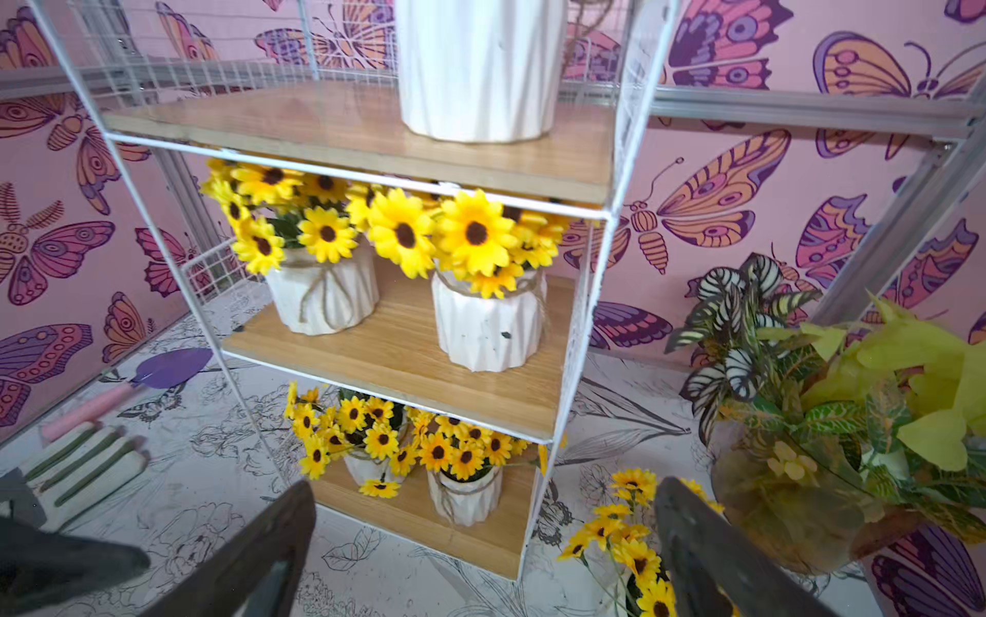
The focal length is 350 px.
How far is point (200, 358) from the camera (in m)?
0.617
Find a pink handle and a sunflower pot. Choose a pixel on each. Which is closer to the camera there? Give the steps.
Pink handle: at (97, 405), depth ≈ 52.1 cm
Sunflower pot: at (480, 50), depth ≈ 15.5 cm
Comparison: 15.5 < 52.1
Closer: sunflower pot
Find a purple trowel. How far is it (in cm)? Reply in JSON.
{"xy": [162, 371], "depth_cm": 57.5}
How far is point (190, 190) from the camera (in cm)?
75.0
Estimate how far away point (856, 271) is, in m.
0.485
